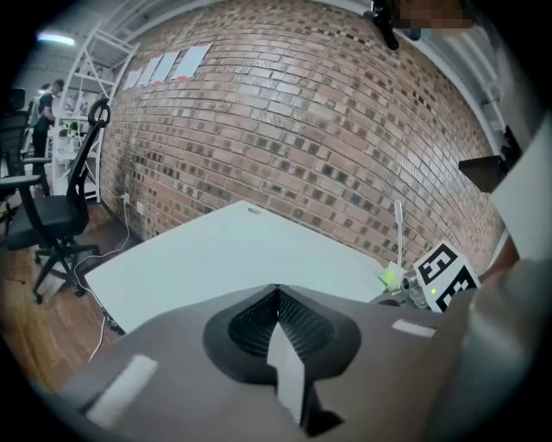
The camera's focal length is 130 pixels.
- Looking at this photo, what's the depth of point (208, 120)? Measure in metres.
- Around 0.533 m
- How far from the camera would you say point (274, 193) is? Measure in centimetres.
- Around 60.2 cm
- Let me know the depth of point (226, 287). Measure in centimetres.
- Around 17.6 cm
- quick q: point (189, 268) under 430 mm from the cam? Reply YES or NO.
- YES
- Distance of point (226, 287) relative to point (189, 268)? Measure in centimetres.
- Around 6.6 cm
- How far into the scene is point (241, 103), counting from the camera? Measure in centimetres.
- Around 49.4 cm
